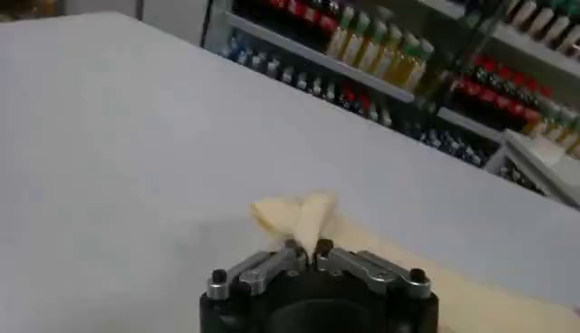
(1) the spot at [282, 113] further from lens than the spot at [323, 39]
A) Yes B) No
Solution: B
(2) the spot at [325, 87] further from lens than the spot at [256, 191]
A) Yes B) No
Solution: A
(3) the spot at [168, 19] further from lens than the spot at [70, 270]
A) No B) Yes
Solution: B
(4) The spot at [426, 159] from the spot at [325, 87], distance?
A) 93.7 cm B) 131.4 cm
Solution: A
